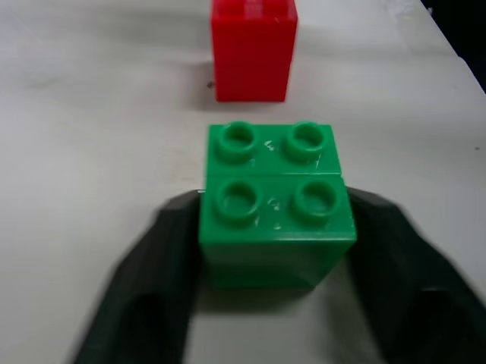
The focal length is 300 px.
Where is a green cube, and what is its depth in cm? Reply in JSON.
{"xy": [277, 224], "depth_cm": 7.0}
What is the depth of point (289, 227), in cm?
7.0
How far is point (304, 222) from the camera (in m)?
0.07
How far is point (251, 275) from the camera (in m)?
0.08
